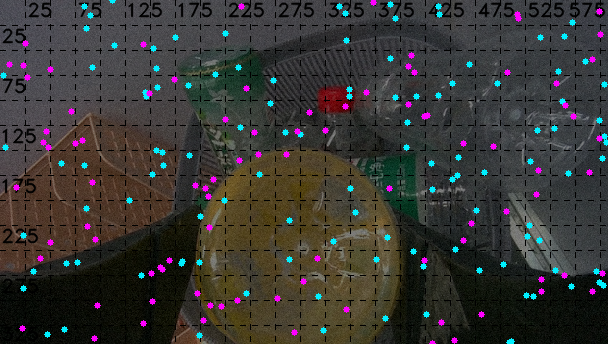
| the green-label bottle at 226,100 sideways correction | 0.048 m to the left |
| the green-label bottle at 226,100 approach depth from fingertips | 0.110 m |
